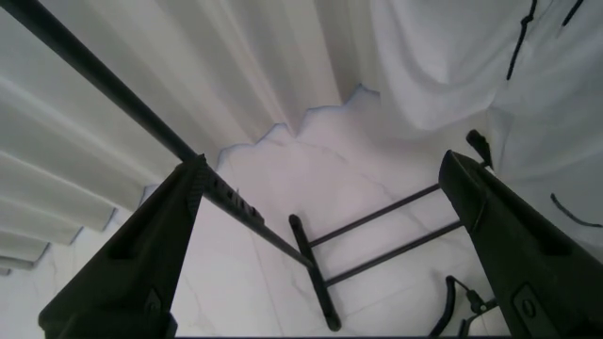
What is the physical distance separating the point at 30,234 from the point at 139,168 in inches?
20.51

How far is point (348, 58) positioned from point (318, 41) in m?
0.183

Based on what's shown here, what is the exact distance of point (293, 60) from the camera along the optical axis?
42.89 inches

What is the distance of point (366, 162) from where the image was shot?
1151 mm

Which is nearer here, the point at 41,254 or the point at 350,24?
the point at 350,24

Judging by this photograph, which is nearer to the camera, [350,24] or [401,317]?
[401,317]

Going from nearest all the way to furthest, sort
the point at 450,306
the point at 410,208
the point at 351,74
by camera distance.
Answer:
the point at 450,306 < the point at 410,208 < the point at 351,74

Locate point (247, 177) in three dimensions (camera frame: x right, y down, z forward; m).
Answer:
(-0.220, 0.037, 1.261)

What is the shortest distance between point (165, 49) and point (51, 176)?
600 mm

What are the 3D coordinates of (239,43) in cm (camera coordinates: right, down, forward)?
(-18.8, -38.7, 93.7)

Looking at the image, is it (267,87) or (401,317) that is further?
(267,87)

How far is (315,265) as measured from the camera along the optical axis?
3.313ft

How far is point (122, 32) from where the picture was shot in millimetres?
816

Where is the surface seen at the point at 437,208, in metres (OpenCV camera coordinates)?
(0.456, 0.134, 1.006)

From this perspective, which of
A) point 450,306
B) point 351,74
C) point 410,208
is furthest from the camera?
point 351,74

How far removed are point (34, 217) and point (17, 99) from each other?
1.830 ft

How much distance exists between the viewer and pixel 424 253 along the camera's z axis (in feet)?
3.156

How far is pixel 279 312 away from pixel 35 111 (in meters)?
0.972

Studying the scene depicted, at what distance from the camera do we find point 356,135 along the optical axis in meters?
1.217

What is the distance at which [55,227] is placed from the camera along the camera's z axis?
48.94 inches

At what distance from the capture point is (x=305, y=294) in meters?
1.002

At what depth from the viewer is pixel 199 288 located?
3.616ft

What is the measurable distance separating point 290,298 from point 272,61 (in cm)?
80.0
